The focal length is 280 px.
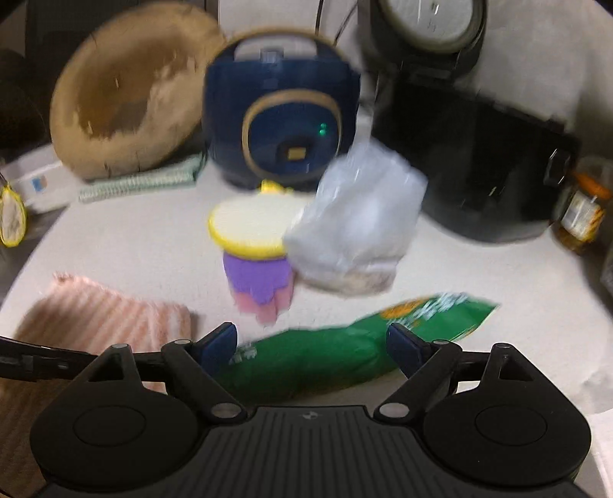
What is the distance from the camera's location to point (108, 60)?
1.057 ft

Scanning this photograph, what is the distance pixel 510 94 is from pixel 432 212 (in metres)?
0.399

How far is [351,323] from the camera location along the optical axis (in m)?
0.202

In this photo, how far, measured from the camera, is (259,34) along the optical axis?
0.290 meters

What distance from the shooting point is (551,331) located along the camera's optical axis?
0.204m

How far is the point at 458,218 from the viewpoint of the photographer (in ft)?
0.981

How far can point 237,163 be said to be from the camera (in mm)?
328

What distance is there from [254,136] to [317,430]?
0.305 metres

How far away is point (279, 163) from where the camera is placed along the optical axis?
32.0cm

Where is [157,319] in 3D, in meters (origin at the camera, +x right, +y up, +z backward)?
(-0.125, -0.049, -0.204)

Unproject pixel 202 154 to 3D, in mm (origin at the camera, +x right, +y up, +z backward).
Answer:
(-209, 198, -489)

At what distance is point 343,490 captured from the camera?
0.034m

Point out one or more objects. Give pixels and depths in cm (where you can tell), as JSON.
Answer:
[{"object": "glass jar", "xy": [582, 211]}, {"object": "crumpled green snack wrapper", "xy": [337, 344], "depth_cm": 17.8}, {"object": "knotted clear plastic bag", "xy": [356, 226]}, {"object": "black rectangular appliance", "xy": [478, 161], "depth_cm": 25.2}, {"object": "glossy navy rice cooker", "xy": [283, 114], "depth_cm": 28.3}, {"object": "speckled white worktop", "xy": [498, 276], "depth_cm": 26.7}]

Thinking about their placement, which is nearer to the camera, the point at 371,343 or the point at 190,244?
the point at 371,343

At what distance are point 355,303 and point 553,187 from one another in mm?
286

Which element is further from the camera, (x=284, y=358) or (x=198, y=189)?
(x=198, y=189)

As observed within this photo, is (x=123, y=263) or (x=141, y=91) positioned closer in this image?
(x=123, y=263)

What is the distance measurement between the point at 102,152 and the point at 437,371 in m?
0.575
